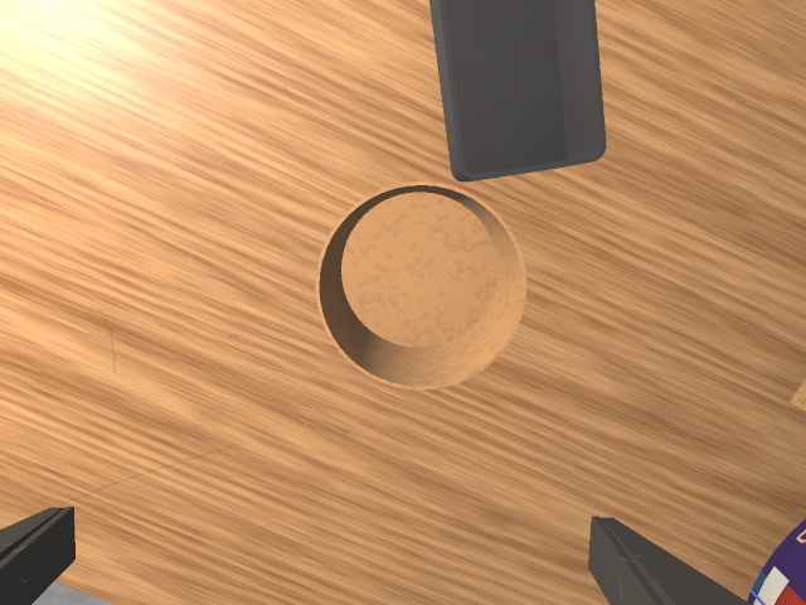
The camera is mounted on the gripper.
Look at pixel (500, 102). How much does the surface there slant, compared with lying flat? 0 deg.
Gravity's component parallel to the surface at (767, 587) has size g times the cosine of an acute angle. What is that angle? 10 deg.
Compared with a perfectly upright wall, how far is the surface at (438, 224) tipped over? 90 deg.
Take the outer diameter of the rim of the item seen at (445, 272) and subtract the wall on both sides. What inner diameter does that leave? 71mm.
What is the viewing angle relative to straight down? 10 deg.
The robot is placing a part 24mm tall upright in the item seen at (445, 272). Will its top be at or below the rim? Yep.
